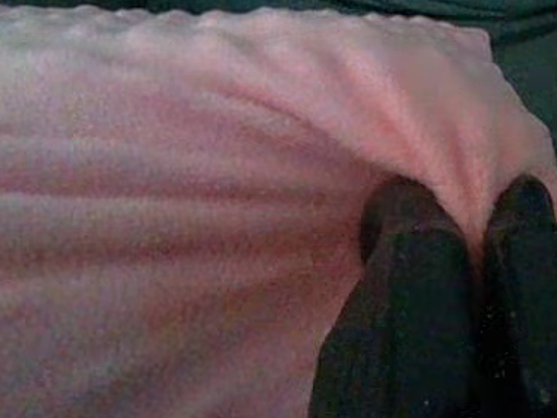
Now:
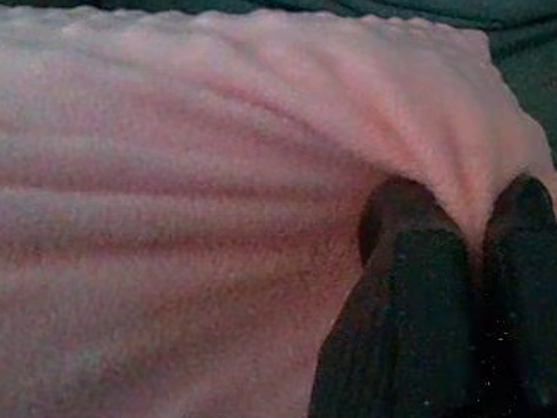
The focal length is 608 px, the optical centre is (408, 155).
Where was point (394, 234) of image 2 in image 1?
on the gripper
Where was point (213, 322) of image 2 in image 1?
moved
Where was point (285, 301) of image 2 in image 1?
moved
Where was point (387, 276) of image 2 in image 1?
on the gripper
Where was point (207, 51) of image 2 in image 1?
moved
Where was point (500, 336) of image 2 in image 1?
on the gripper
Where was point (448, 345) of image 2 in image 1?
on the gripper
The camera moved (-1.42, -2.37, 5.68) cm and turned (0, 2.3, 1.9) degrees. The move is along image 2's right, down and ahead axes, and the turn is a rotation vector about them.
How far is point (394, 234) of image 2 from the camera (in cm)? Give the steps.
Match in image 1: it moves with the camera, so can't triangulate
Estimated depth ≈ 7.6 cm
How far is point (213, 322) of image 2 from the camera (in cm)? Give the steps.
Match in image 1: it moved, so can't triangulate
Estimated depth ≈ 9.0 cm
